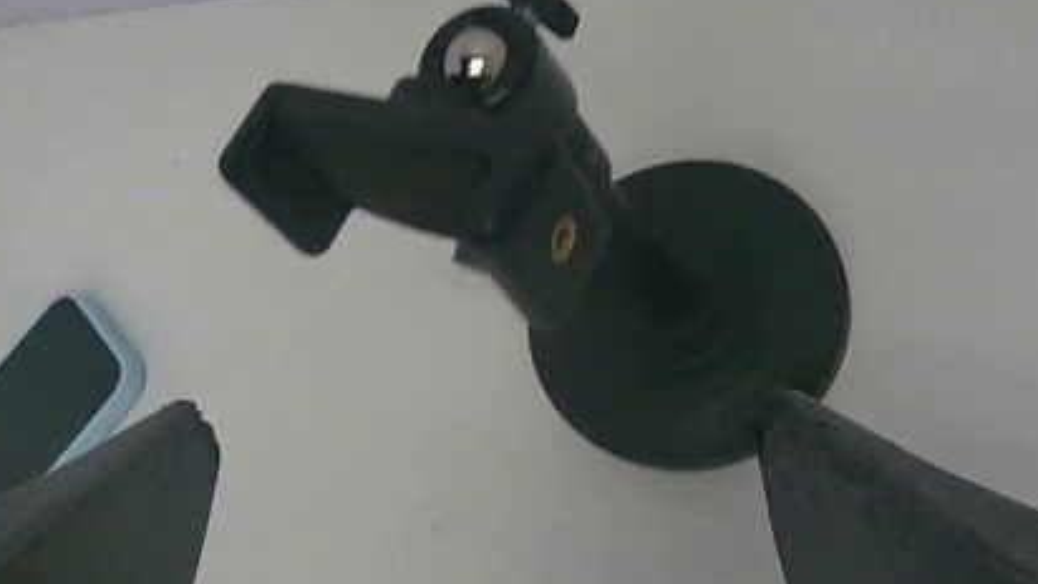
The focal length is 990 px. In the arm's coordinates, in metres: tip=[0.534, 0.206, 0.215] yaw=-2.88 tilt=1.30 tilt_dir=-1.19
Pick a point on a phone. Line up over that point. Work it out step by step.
Phone: pixel (69, 383)
Spot straight below the gripper: (738, 574)
Gap right in the picture ≈ -0.291 m
Gap up in the picture ≈ 0.097 m
Picture right, in the arm's axes = (cos(yaw), sin(yaw)) = (cos(-2.88), sin(-2.88)) = (-0.966, -0.259)
Picture up, in the arm's axes = (-sin(yaw), cos(yaw)) = (0.259, -0.966)
Move = gap right * picture right + gap up * picture up = -0.291 * (-0.966, -0.259) + 0.097 * (0.259, -0.966) = (0.306, -0.018) m
Goal = tip + move = (0.534, 0.206) + (0.306, -0.018) = (0.840, 0.188) m
Distance to move = sqrt(0.306^2 + (-0.018)^2) = 0.307 m
Lined up before the move (within 0.02 m)? 0.307 >= 0.02, so no
